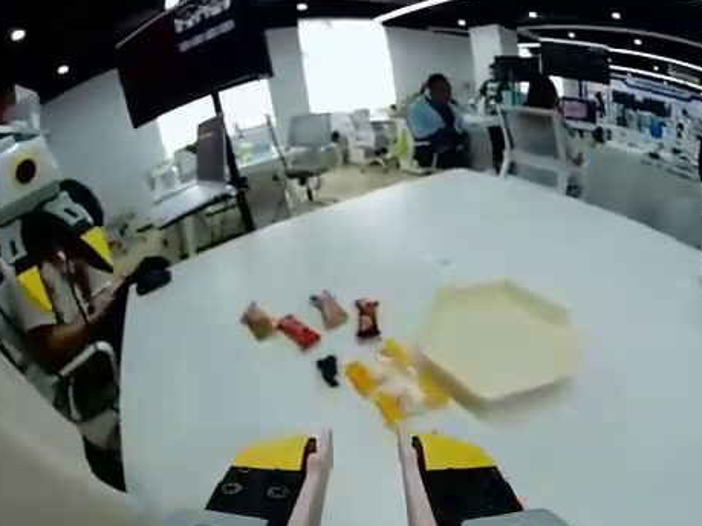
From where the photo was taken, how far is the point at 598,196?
0.791 meters

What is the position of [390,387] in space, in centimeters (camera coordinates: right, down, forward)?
(4.4, 13.9, 34.1)

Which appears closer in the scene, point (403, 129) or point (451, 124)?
point (451, 124)

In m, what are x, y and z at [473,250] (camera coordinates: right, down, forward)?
(0.239, -0.028, 0.604)

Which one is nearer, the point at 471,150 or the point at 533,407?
the point at 533,407

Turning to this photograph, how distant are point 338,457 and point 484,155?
2.502 metres

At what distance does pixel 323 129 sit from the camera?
2.947m

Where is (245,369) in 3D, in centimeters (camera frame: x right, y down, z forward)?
(-14.4, 14.2, 40.6)

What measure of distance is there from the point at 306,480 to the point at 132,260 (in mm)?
3866

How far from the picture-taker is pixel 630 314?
0.365 m

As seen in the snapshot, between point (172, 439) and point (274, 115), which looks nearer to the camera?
point (172, 439)

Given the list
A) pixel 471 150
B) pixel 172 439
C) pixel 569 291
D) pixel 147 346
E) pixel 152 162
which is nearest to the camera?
pixel 172 439

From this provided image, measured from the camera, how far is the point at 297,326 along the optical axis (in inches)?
17.92

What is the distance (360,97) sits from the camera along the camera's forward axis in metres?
4.904

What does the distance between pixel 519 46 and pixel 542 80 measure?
208.17 inches

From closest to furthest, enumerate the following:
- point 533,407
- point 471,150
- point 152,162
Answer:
point 533,407 → point 471,150 → point 152,162

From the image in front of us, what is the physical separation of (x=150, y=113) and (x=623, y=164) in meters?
1.548

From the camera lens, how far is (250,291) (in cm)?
58.8

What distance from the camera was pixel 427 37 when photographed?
4.900 meters

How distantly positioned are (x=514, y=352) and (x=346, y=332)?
22.9cm

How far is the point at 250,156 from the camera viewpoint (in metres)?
2.415

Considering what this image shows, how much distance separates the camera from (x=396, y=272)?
56.8 cm

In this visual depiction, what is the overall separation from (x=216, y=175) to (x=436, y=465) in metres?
1.045
